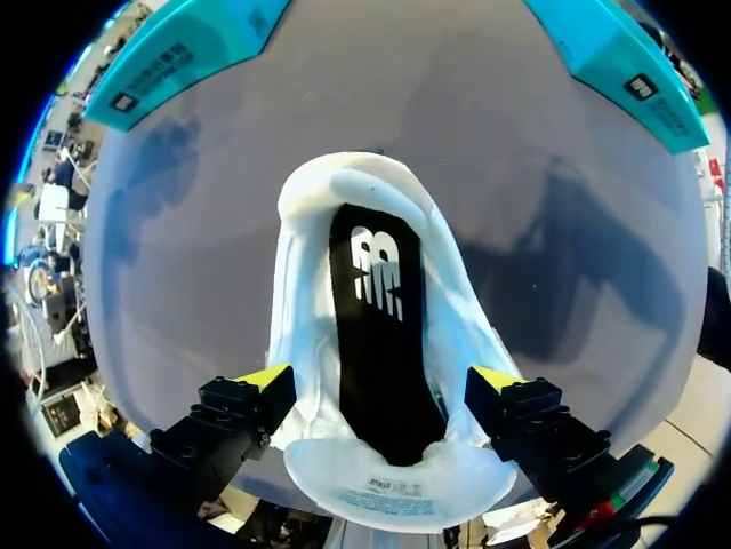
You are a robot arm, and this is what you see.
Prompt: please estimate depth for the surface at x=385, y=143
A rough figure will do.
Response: 7 inches

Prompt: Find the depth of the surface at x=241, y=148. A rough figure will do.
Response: 7 inches

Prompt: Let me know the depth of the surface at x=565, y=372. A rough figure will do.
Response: 7 inches

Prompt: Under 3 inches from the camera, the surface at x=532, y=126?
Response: No

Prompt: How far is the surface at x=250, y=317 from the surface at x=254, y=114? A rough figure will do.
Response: 8 inches

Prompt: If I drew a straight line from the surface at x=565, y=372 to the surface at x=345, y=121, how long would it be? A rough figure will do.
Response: 13 inches

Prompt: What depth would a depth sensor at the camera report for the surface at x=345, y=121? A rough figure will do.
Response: 7 inches

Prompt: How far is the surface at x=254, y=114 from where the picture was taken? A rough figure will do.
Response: 7 inches

